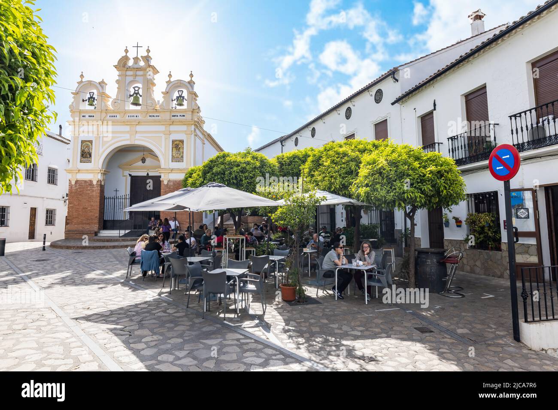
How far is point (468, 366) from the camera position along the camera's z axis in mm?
3662

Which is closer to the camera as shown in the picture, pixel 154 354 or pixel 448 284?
pixel 154 354

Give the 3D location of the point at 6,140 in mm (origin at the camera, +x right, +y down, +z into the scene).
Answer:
(-2349, -561, 2658)

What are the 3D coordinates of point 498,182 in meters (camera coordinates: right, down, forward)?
(6.49, -0.66, 9.09)

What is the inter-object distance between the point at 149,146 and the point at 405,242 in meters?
16.7

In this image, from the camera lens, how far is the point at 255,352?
3957 millimetres

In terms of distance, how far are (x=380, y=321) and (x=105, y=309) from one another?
5.08 meters

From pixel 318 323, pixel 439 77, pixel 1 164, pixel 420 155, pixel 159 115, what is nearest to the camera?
pixel 1 164

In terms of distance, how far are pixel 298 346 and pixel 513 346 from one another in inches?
119

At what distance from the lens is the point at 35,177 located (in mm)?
23250

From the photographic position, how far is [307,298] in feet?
22.4

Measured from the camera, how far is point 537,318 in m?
4.92

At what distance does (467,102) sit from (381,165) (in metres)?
6.13

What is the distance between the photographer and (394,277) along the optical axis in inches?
360

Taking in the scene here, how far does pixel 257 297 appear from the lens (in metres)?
7.04

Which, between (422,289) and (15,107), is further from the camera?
(422,289)

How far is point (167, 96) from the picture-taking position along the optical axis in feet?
68.2

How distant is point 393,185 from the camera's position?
22.4 feet

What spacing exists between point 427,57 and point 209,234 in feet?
42.2

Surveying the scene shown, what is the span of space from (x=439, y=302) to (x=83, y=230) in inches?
793

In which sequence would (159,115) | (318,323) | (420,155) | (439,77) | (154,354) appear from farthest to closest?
(159,115), (439,77), (420,155), (318,323), (154,354)

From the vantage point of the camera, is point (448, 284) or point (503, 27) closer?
point (448, 284)

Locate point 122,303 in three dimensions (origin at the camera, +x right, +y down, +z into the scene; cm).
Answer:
(-319, 201, 630)
